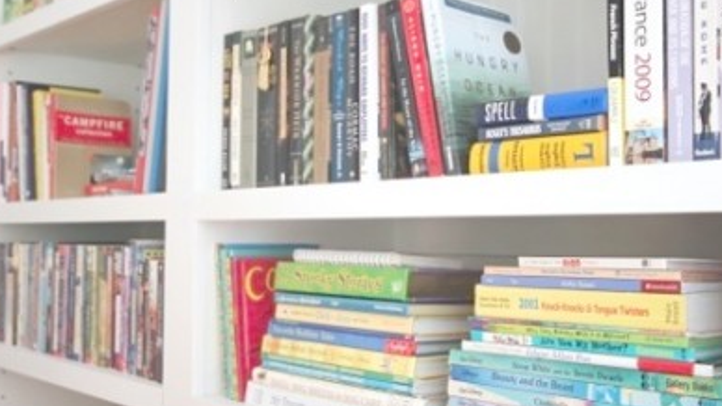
far object the green book near [378, 282] vs the yellow book near [620, 308] = the green book
the hardcover book near [644, 43]/the spot at pixel [391, 313] farther from lens = the spot at pixel [391, 313]
excess range of the spot at pixel [216, 207] relative to the spot at pixel [415, 94] = 0.7 feet
the blue book near [358, 339] depth estimate = 4.3 feet
depth to the spot at pixel [205, 222] = 4.9 feet
point-to-point distance the yellow book near [620, 308]–the green book near [378, 282] = 1.0 feet
